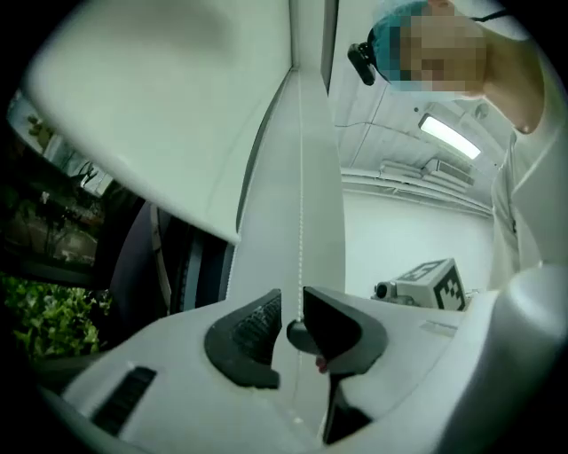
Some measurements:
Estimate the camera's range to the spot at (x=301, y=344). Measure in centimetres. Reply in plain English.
I'd estimate 10.1 centimetres.

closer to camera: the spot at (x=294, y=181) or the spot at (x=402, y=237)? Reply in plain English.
The nearer one is the spot at (x=294, y=181).

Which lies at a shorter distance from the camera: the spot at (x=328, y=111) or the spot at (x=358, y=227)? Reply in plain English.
Should be the spot at (x=328, y=111).

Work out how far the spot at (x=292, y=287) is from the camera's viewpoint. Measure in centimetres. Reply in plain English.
Estimated at 23.6 centimetres.

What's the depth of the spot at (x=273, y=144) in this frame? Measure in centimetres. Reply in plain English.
Maybe 35.3 centimetres.

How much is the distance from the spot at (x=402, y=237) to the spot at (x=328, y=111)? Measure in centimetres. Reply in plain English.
I get 211.7 centimetres.

